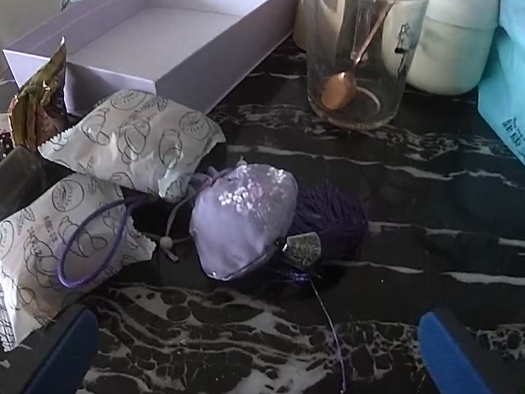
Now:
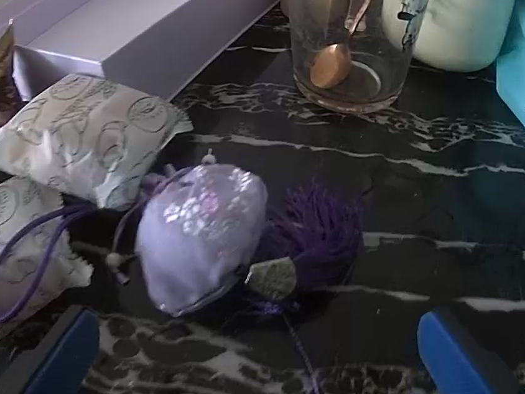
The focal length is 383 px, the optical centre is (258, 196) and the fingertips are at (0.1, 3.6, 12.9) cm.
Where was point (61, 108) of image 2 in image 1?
[123, 116]
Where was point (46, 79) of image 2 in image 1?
[95, 93]
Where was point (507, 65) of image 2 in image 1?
[487, 88]
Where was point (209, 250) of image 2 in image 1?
[256, 225]
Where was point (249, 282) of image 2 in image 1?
[285, 251]
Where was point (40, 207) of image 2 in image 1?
[104, 197]
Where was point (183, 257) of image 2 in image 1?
[235, 232]
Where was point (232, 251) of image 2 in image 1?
[274, 226]
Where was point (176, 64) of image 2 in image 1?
[208, 86]
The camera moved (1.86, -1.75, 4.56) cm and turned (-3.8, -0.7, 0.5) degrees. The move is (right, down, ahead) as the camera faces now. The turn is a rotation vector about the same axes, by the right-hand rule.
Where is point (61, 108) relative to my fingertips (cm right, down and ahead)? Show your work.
Match in image 1: (123, 116)
Lens distortion: too large to triangulate
Depth ≈ 16.8 cm
Right of the camera ≈ -9.8 cm
Down from the camera ≈ -4.3 cm
From the fingertips = (right, down, depth) - fingertips = (-9.8, -4.3, 16.8) - (0.1, 3.6, 12.9) = (-9.9, -7.9, 3.9) cm
Between the fingers? no
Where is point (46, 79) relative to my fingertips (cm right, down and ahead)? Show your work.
Match in image 1: (95, 93)
Lens distortion: too large to triangulate
Depth ≈ 22.4 cm
Right of the camera ≈ -14.5 cm
Down from the camera ≈ -7.9 cm
From the fingertips = (right, down, depth) - fingertips = (-14.5, -7.9, 22.4) - (0.1, 3.6, 12.9) = (-14.6, -11.5, 9.5) cm
Between the fingers? no
